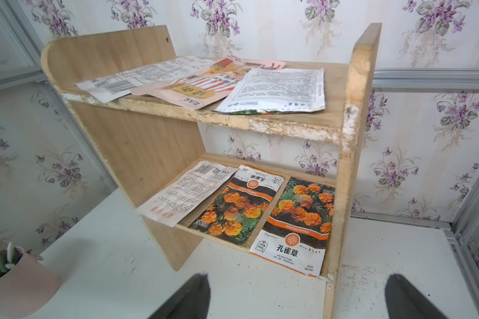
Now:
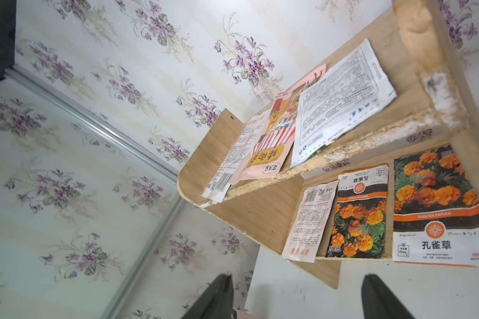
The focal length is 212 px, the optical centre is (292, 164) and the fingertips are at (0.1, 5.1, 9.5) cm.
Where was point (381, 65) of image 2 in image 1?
[324, 89]
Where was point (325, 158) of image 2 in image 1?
[249, 123]
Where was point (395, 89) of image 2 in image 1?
[326, 107]
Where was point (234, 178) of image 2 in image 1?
[140, 90]
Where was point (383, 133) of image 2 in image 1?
[303, 128]
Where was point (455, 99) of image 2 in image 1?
[355, 132]
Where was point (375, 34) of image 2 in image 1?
[330, 71]
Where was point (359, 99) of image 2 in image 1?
[299, 99]
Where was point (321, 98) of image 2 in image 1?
[270, 81]
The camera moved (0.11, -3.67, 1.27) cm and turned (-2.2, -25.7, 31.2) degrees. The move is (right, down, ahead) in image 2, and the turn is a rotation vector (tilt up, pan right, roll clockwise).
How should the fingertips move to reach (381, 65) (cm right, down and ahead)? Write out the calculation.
Match in image 1: (324, 89)
Lens distortion: small
Corrected for the turn = (324, 89) rotated by (2.2, 25.7, -31.2) degrees = (374, 35)
Disparity in y = 35 - 65 = -30 px
Pixels from centre = 35 - 164 = -129 px
Depth = (focal length · move down - pixels from centre · move ahead) / disparity = (212 · (-3.67) - (-129) · 1.27) / (-30) = (-778.04 - (-163.83)) / (-30) = -614.21 / (-30) = 20.5 cm
Right of the camera ≈ 8.6 cm
Down from the camera ≈ -9.0 cm
Offset = (right, down, depth) - fingertips = (8.6, -9.0, 20.5) - (0.1, 5.1, 9.5) = (8.5, -14.1, 11.0) cm
Would the fingertips close on that exact spot? no
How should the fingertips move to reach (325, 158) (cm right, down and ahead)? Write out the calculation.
Match in image 1: (249, 123)
Lens distortion: small
Corrected for the turn = (249, 123) rotated by (2.2, 25.7, -31.2) degrees = (324, 118)
Disparity in y = 118 - 158 = -40 px
Pixels from centre = 118 - 164 = -46 px
Depth = (focal length · move down - pixels from centre · move ahead) / disparity = (212 · (-3.67) - (-46) · 1.27) / (-40) = (-778.04 - (-58.42)) / (-40) = -719.62 / (-40) = 18.0 cm
Right of the camera = (x - centre x) · depth / focal length = (325 - 292) · 18.0 / 212 = 2.8 cm
Down from the camera = (y - centre y) · depth / focal length = (158 - 164) · 18.0 / 212 = -0.5 cm
Offset = (right, down, depth) - fingertips = (2.8, -0.5, 18.0) - (0.1, 5.1, 9.5) = (2.7, -5.6, 8.5) cm
Would the fingertips close on that exact spot? no
